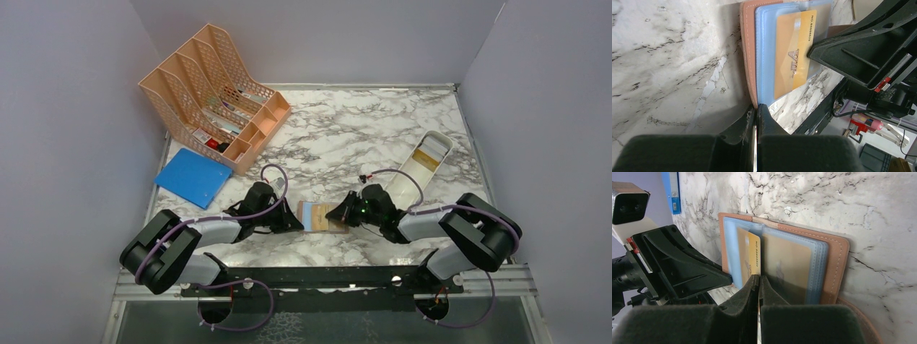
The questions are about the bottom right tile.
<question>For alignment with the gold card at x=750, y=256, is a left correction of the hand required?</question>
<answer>yes</answer>
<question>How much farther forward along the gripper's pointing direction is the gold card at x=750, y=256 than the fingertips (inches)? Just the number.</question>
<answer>1.0</answer>
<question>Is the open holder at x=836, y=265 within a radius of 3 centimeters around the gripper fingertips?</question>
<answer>no</answer>
